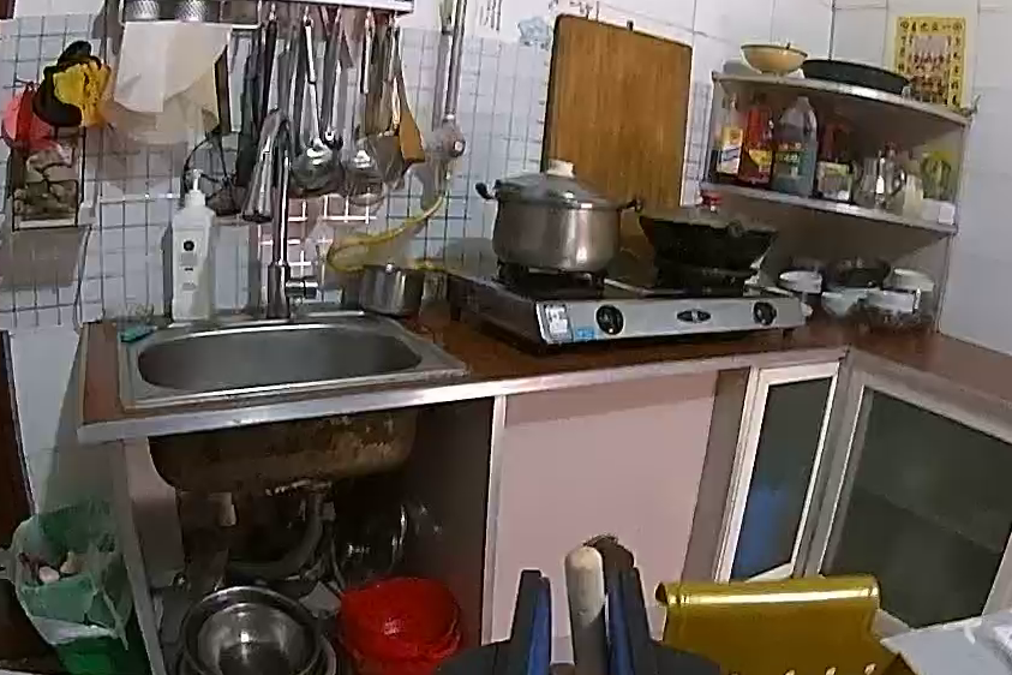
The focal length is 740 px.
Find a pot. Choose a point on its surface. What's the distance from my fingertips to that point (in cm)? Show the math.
Where the fingertips would meet: at (575, 605), depth ≈ 13.1 cm
Pot: at (555, 219), depth ≈ 129.5 cm
Ahead = object depth - fingertip depth = 129.5 - 13.1 = 116.4 cm
Right of the fingertips ≈ -3.9 cm
Down from the fingertips ≈ -37.8 cm
Distance = √(ahead² + right² + down²) = √(116.4² + (-3.9)² + (-37.8)²) = 122.4 cm
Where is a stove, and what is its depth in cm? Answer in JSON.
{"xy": [633, 309], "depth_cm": 130.1}
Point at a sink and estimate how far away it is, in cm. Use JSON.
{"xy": [285, 363], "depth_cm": 109.1}
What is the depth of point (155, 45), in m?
0.97
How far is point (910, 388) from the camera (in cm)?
148.9
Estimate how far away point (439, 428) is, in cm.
124.2
